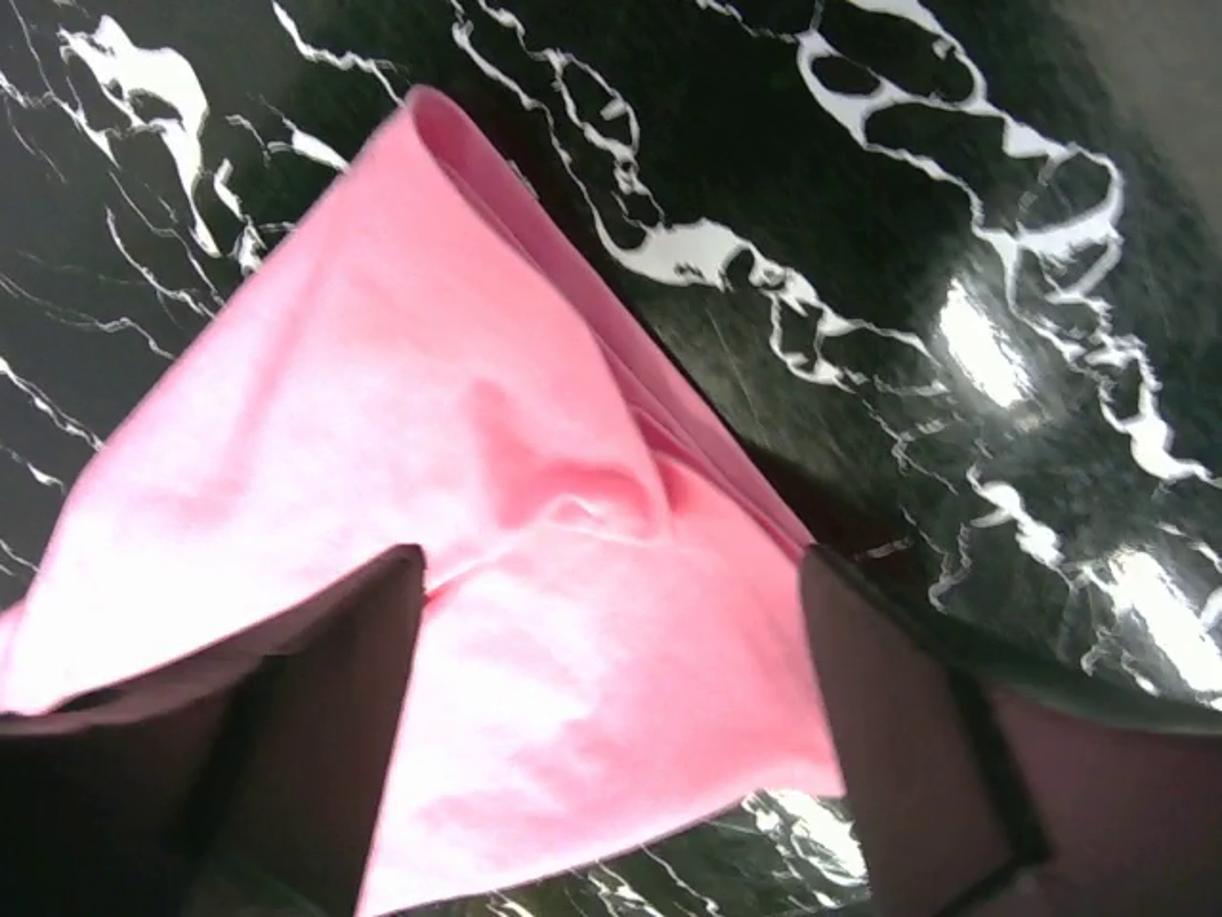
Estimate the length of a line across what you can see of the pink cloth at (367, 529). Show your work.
Actual size ≈ 20.5 cm
Edge pixels: (176, 363), (699, 819)
Size in the image = √((699 − 176)² + (819 − 363)²) = 694 px
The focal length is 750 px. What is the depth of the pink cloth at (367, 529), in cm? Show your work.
Distance = focal length × actual size / size in the image = 750 × 20.5 / 694 = 22.2 cm
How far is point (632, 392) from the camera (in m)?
0.19
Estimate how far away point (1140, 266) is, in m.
0.15
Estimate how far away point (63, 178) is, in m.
0.20
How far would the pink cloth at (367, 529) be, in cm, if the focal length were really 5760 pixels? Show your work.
Distance = focal length × actual size / size in the image = 5760 × 20.5 / 694 = 170.1 cm
